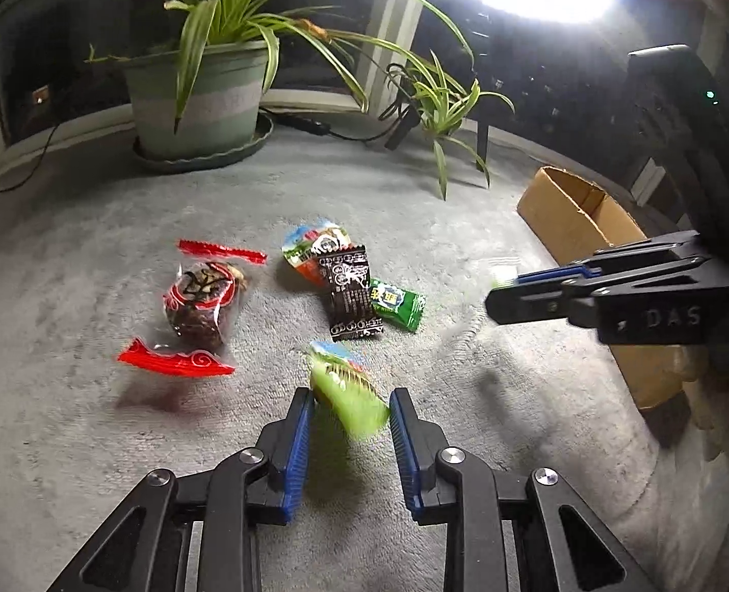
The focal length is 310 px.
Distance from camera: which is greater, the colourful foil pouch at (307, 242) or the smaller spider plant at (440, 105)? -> the smaller spider plant
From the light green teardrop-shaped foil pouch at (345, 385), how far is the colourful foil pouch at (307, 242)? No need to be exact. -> 10cm
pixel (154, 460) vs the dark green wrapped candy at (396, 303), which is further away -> the dark green wrapped candy at (396, 303)
